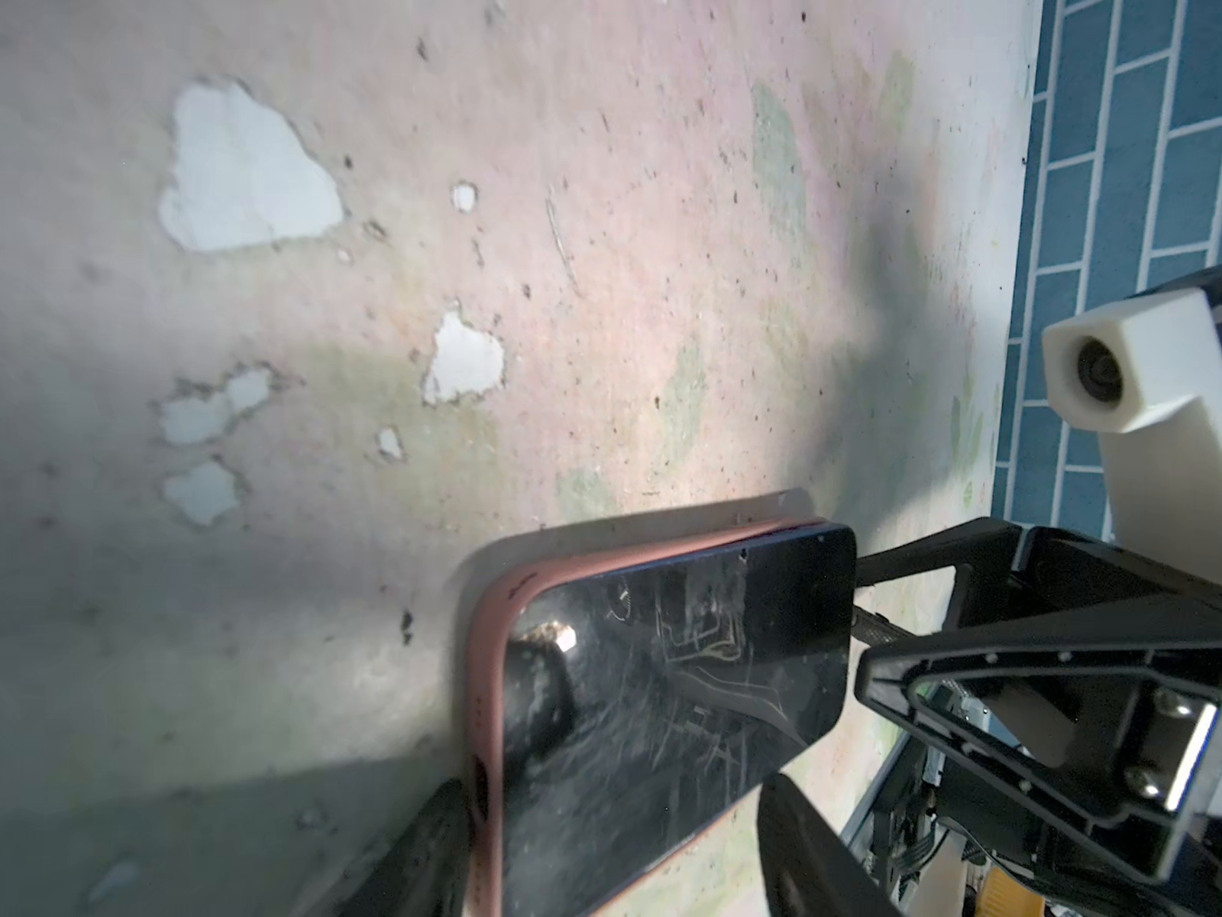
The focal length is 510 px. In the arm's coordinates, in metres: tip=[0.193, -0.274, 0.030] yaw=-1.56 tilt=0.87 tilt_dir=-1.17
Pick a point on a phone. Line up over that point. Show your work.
Phone: pixel (658, 663)
Spot straight below the gripper: (573, 776)
Error right in the image ≈ 0.024 m
Error up in the image ≈ 0.014 m
Image right, in the arm's axes = (cos(yaw), sin(yaw)) = (cos(-1.56), sin(-1.56)) = (0.011, -1.000)
Image up, in the arm's axes = (-sin(yaw), cos(yaw)) = (1.000, 0.011)
Move = error right × image right + error up × image up = 0.024 × (0.011, -1.000) + 0.014 × (1.000, 0.011) = (0.014, -0.024) m
New position = tip + move = (0.193, -0.274) + (0.014, -0.024) = (0.207, -0.298) m
Distance to move = √(0.014² + (-0.024)²) = 0.028 m
Lined up before moving (within 0.02 m)? 0.028 ≥ 0.02, so no
